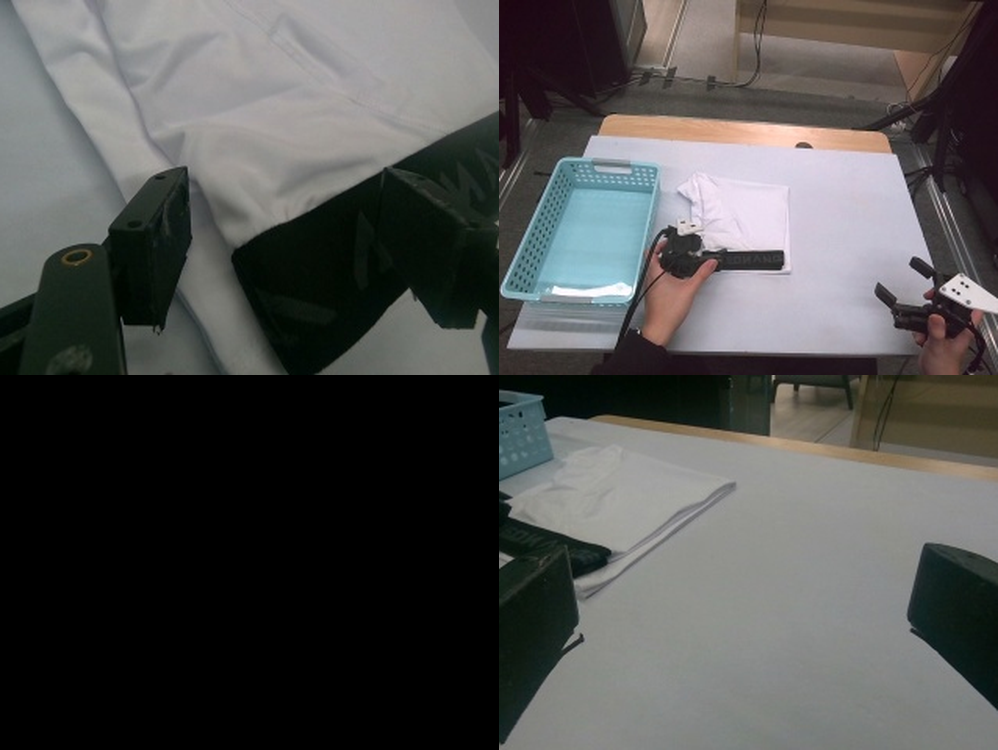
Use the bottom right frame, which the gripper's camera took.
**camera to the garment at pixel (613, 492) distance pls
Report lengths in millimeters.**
387 millimetres

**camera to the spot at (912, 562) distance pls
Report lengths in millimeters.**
280 millimetres

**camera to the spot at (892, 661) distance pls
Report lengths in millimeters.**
204 millimetres

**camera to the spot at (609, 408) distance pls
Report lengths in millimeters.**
1043 millimetres

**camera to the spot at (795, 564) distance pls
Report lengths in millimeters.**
278 millimetres

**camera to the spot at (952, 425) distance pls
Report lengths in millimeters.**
1355 millimetres

